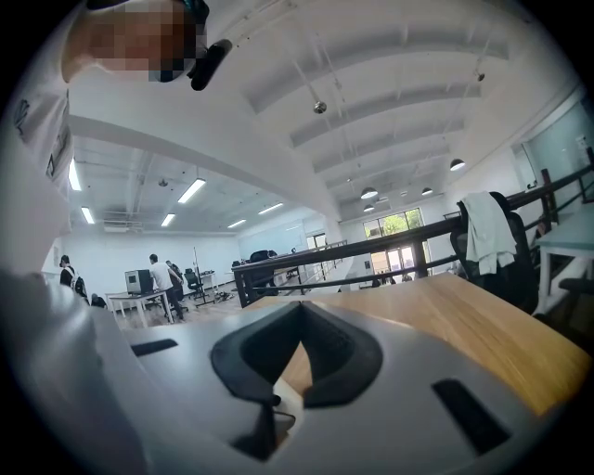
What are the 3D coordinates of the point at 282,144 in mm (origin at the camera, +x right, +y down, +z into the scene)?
(-423, -1937, 2778)

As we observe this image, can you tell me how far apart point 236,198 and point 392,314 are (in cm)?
527.0

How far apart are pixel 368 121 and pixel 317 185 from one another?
7.874 feet

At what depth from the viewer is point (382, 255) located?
236.72 inches

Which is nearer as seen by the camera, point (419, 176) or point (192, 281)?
point (192, 281)

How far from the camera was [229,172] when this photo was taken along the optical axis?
158.1 cm

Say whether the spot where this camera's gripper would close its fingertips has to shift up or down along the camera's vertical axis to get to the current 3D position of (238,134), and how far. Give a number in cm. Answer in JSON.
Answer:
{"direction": "up", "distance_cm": 141.9}

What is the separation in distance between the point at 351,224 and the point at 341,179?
6.745 feet

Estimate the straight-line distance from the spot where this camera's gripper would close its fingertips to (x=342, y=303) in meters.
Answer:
0.631

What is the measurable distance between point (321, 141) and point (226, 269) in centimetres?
607.0

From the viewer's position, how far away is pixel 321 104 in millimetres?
1497

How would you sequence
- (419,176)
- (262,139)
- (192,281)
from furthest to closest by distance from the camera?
(419,176), (192,281), (262,139)

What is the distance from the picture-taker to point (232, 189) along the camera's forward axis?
13.532ft

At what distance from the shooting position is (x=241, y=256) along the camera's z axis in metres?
5.859

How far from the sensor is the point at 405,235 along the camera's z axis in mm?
739

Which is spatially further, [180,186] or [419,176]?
[419,176]

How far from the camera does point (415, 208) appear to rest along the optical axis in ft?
17.572

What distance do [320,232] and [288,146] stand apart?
3.383 metres

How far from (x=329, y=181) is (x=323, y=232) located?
2084 millimetres

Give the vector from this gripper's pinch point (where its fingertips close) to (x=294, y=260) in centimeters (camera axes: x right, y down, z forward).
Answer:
(-4.7, 16.4, 94.8)

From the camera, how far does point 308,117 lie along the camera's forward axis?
254.1 cm

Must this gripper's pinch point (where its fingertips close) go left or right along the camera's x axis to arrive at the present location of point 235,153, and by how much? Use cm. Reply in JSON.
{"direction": "left", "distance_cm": 83.4}

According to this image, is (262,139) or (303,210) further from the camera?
(303,210)

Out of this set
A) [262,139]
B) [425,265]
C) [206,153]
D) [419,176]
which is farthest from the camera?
[419,176]

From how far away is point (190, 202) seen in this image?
396.3cm

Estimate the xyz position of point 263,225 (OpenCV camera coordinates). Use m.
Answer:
(-1.638, -0.257, 5.798)

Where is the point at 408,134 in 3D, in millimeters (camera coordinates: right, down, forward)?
(3353, -3072, 3194)
